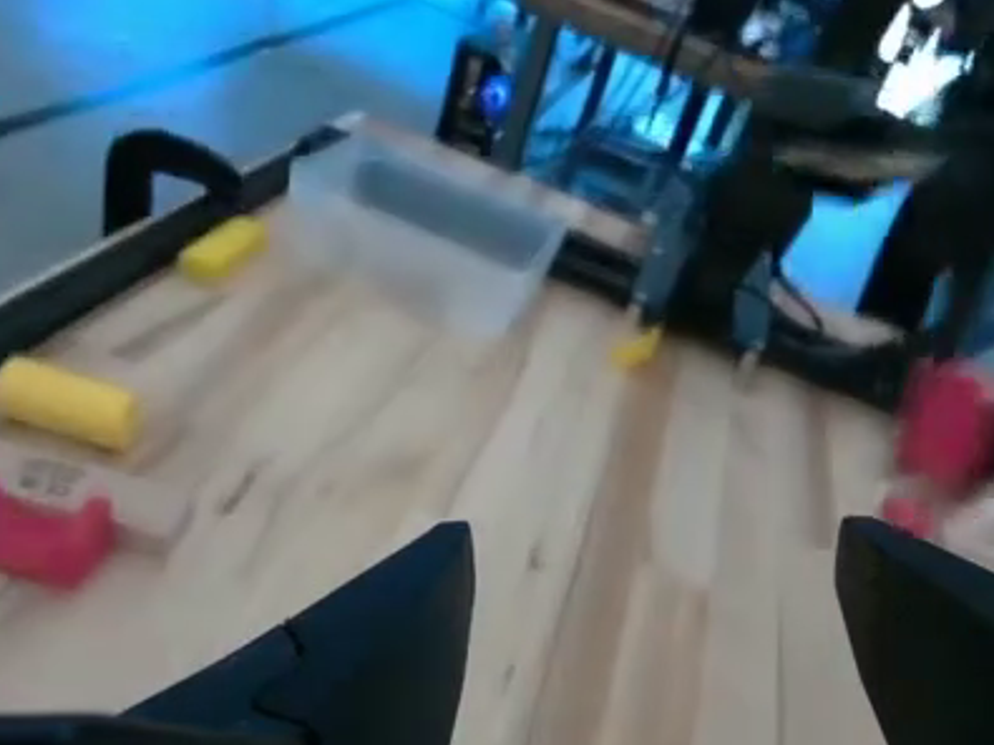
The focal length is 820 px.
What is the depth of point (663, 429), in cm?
59.0
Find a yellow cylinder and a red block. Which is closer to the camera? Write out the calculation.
Yellow cylinder: at (49, 396), depth ≈ 39.1 cm
Red block: at (13, 537), depth ≈ 34.1 cm
Compare the depths: 34.1 < 39.1
Closer to the camera: red block
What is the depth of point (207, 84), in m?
2.853
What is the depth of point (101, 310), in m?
0.490
